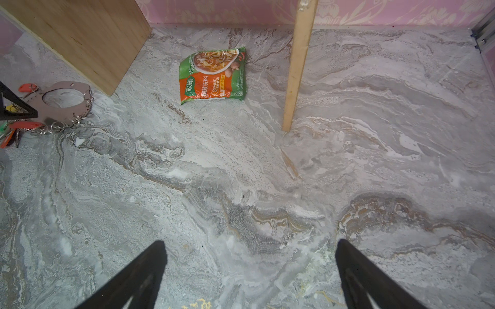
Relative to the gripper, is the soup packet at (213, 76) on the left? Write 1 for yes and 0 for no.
1
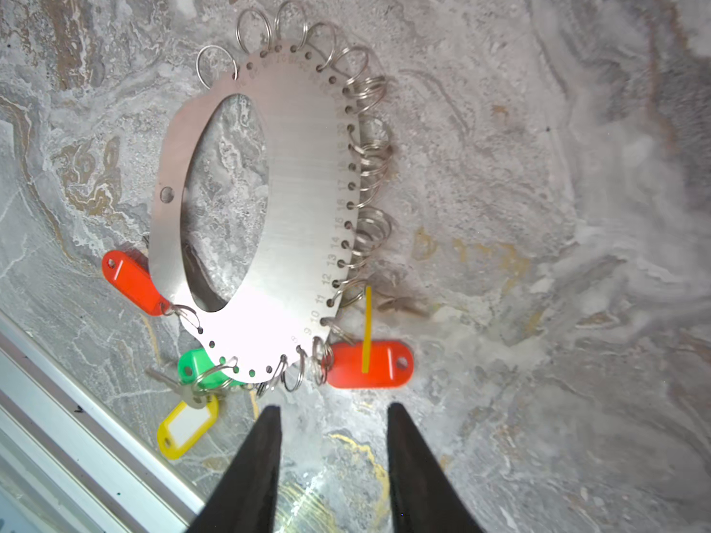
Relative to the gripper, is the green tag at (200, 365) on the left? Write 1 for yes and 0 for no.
1
